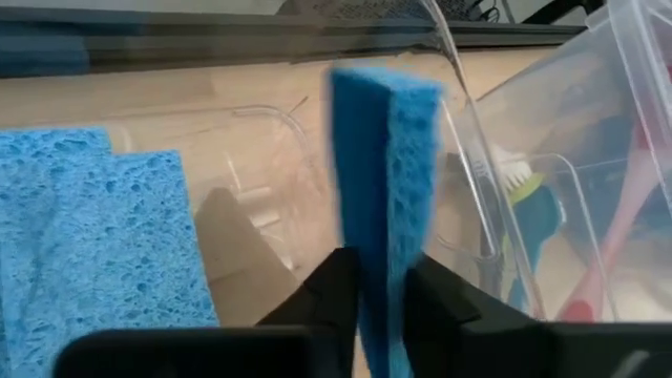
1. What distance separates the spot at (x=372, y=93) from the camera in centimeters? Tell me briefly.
Its depth is about 8.3 cm.
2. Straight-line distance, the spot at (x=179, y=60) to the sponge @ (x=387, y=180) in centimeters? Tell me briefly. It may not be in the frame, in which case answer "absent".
Around 14.9 cm, point to point.
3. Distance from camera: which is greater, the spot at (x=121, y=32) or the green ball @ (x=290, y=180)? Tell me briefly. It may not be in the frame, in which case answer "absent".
absent
